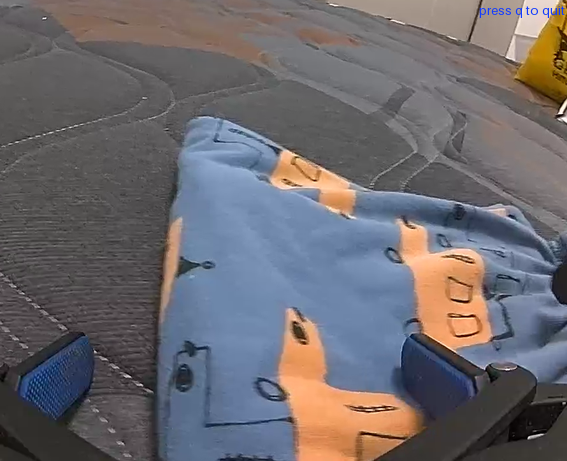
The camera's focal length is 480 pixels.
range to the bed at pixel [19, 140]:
26.3 centimetres
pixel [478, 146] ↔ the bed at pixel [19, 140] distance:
43.4 centimetres
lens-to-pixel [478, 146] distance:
47.7 centimetres
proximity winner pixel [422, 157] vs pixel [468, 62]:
Pixel [422, 157]
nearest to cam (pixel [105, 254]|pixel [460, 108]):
Pixel [105, 254]
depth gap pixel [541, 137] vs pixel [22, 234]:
43.0 centimetres
